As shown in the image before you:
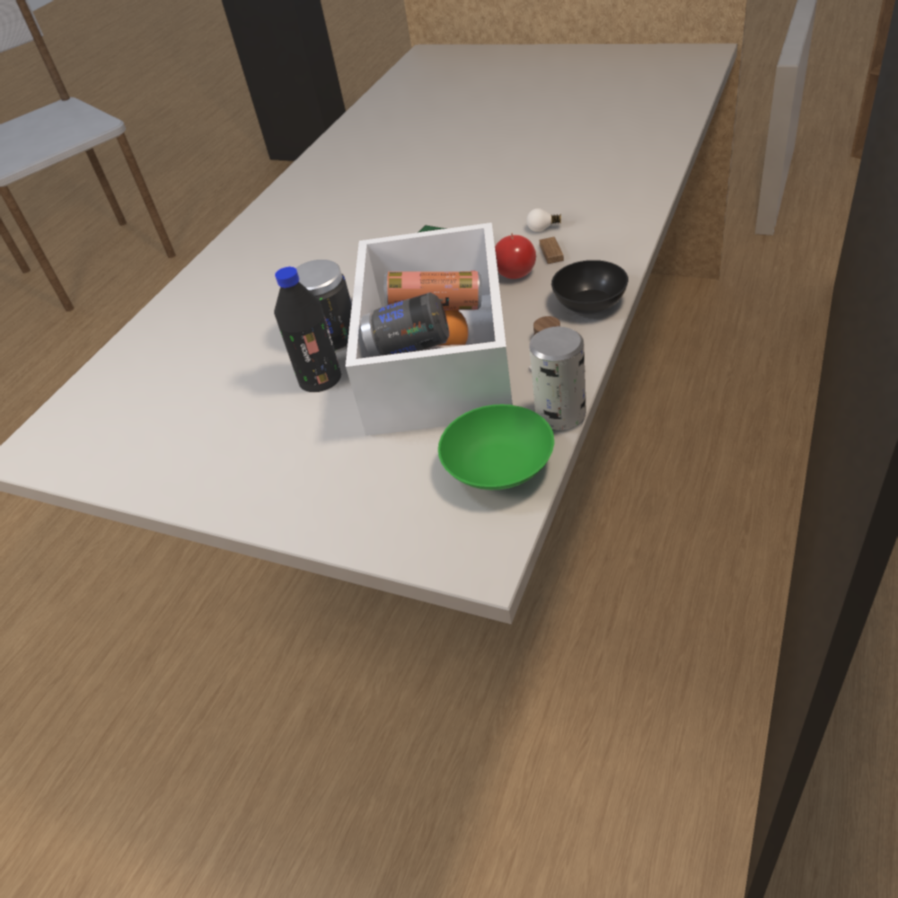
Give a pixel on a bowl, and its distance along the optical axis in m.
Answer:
[589, 286], 1.275 m

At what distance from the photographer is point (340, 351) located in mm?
1259

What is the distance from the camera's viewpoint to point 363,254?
121.8cm

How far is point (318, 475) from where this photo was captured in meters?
1.07

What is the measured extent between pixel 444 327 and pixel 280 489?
0.30m

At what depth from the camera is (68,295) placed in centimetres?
274.7

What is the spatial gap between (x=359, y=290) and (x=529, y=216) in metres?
0.40

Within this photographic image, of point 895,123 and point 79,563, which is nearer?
point 895,123

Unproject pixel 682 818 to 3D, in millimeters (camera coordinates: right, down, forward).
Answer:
(368, 584, 1313)

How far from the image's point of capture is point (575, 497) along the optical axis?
5.957 feet

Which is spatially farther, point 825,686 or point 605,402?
point 605,402

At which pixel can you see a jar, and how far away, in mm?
[405,326], 1046 mm

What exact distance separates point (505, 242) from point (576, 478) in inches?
27.95

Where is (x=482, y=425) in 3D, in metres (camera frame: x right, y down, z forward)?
(0.043, -0.031, 1.072)

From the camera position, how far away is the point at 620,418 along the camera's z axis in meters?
1.97

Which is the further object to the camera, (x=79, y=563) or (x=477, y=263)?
(x=79, y=563)

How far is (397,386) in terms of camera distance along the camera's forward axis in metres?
1.06

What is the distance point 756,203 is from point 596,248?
145.2cm

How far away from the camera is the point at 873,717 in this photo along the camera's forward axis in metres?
1.38
